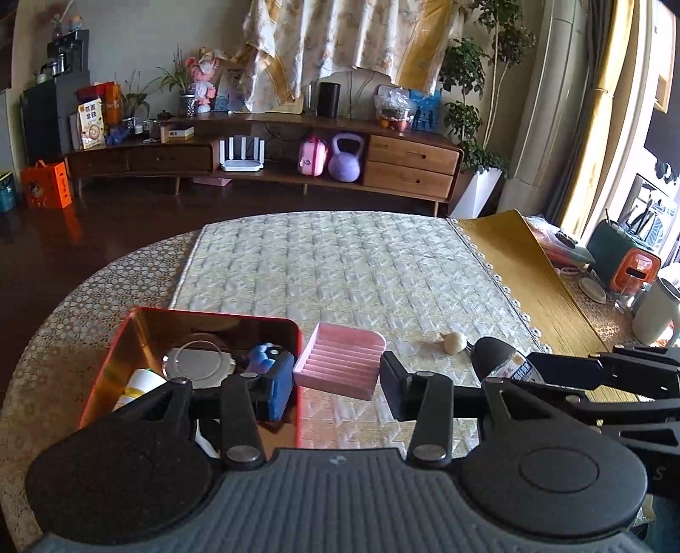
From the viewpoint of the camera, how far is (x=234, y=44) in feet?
4.512

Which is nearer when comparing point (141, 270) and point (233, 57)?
point (141, 270)

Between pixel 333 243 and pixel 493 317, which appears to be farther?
pixel 333 243

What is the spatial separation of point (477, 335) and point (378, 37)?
5.450ft

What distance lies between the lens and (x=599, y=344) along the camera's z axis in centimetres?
41.1

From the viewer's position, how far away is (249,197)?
1758 millimetres

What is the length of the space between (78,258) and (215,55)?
1328mm

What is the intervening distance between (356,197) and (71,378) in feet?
5.713

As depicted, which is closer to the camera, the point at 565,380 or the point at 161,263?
the point at 565,380

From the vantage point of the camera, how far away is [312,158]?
1.591 metres

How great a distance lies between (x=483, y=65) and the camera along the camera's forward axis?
133.2 centimetres

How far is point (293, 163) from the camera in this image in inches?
70.46

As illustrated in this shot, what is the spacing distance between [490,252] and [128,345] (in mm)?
636

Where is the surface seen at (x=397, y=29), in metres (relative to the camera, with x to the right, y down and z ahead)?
(0.332, -1.379, 1.301)

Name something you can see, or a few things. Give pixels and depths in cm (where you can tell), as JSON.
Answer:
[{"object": "blue toy", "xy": [266, 355]}, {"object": "white pill bottle", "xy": [136, 385], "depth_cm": 22.5}, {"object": "red tin box", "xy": [140, 323], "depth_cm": 28.9}, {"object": "round metal lid", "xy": [198, 362], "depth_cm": 28.1}, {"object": "pink ridged soap dish", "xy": [340, 360]}, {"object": "kettle", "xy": [655, 315]}]

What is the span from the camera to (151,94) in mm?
1536

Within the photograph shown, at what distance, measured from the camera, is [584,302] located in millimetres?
515

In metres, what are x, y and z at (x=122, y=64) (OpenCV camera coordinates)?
(-1.431, -1.467, 1.369)
